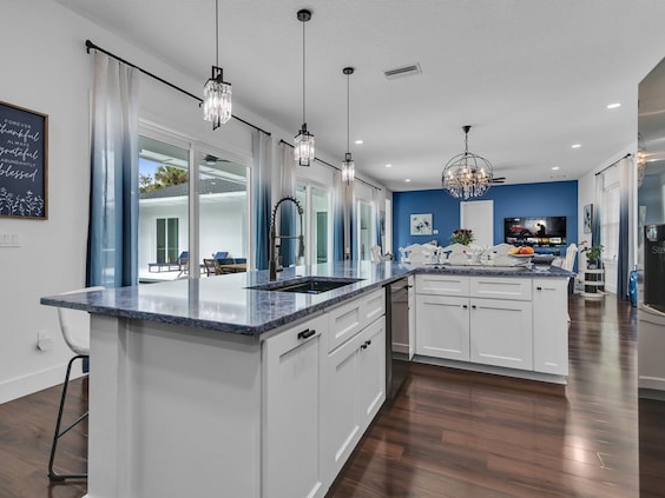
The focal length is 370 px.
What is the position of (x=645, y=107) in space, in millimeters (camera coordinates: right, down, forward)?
(1072, -486, 1319)

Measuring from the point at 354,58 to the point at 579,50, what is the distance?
197cm

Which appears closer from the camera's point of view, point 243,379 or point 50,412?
point 243,379

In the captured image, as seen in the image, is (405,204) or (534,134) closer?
(534,134)

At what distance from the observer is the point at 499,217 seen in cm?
1081

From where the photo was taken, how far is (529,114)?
5.01m

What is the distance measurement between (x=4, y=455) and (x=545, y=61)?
4.91 m

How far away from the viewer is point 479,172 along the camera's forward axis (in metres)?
5.79

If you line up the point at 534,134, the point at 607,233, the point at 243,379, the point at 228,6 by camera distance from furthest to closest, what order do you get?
1. the point at 607,233
2. the point at 534,134
3. the point at 228,6
4. the point at 243,379

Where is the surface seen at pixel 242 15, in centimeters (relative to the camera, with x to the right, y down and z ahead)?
(-69, -177, 277)

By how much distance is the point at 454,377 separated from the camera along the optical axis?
3087 millimetres

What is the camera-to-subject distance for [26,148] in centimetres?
243

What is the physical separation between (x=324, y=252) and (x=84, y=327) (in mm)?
5572

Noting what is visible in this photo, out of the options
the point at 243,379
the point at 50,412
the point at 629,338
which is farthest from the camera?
the point at 629,338

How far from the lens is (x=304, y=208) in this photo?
21.5 feet

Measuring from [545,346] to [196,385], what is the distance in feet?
8.94

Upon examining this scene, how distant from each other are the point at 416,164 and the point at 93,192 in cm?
648

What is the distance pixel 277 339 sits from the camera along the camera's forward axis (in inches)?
48.0

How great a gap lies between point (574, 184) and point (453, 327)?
30.6ft

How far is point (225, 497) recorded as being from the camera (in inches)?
48.5

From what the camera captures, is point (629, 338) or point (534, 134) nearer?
point (629, 338)

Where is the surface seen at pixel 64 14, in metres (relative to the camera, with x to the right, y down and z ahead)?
(-1.99, -1.74, 2.66)

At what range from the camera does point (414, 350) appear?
338 cm
